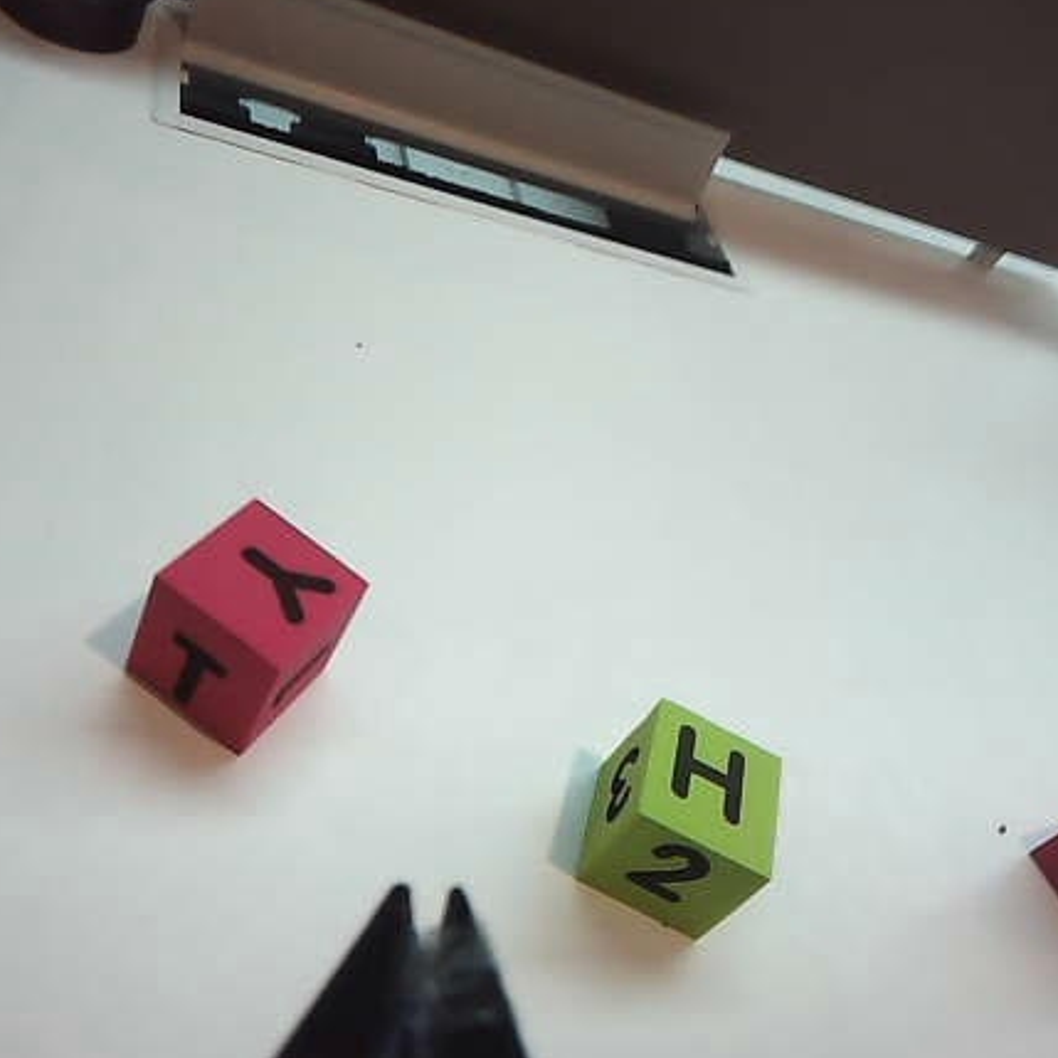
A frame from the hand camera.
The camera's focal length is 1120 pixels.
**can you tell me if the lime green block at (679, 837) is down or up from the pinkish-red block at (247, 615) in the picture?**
down

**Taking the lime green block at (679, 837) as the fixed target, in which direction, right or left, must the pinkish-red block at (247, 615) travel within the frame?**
right

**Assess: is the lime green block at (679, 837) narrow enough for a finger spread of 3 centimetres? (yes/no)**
no

